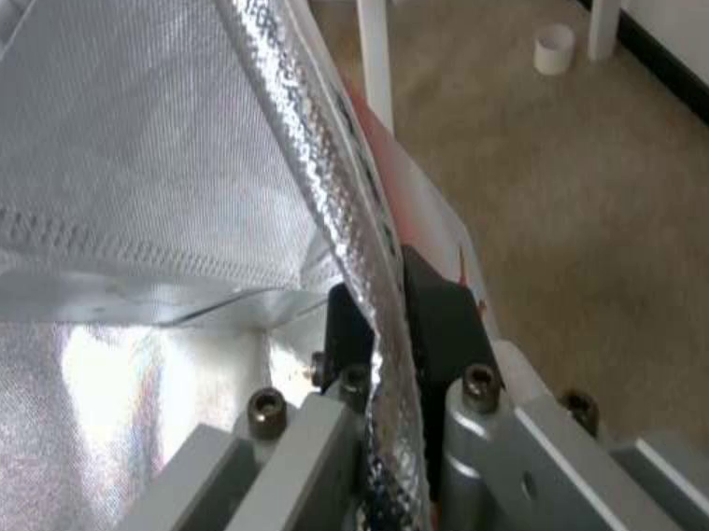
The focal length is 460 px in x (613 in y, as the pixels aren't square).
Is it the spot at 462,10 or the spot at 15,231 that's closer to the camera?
The spot at 15,231
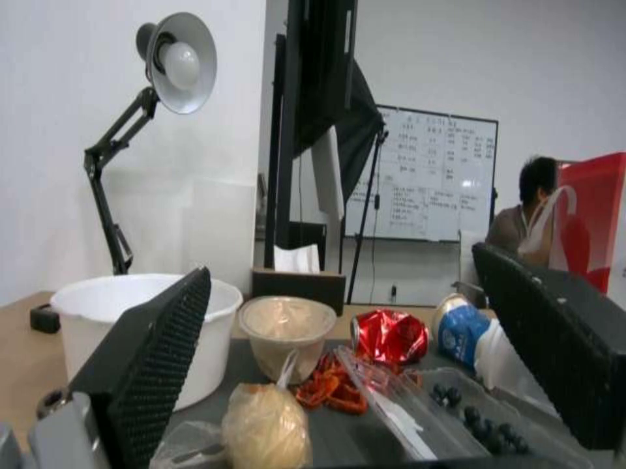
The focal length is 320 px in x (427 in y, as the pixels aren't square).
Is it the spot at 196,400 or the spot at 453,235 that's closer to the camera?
The spot at 196,400
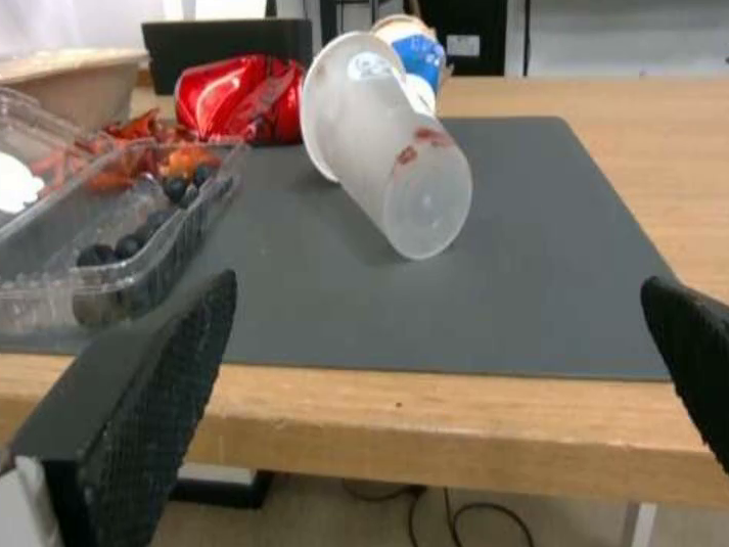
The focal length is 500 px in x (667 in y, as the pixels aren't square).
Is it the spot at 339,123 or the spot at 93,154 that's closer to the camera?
The spot at 339,123
